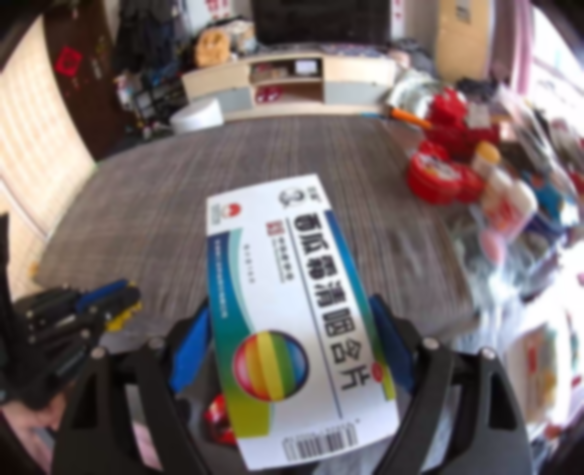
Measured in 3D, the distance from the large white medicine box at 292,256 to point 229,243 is 3 cm.
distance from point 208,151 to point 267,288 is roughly 48 cm
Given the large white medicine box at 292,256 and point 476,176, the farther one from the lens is point 476,176.
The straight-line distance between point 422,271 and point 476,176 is 23 cm.
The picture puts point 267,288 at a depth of 10 cm.
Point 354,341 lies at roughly 9 cm from the camera.
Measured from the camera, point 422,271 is 25 cm away.
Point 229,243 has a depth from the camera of 11 cm.
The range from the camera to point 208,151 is 47 cm.
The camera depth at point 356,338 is 9 cm.
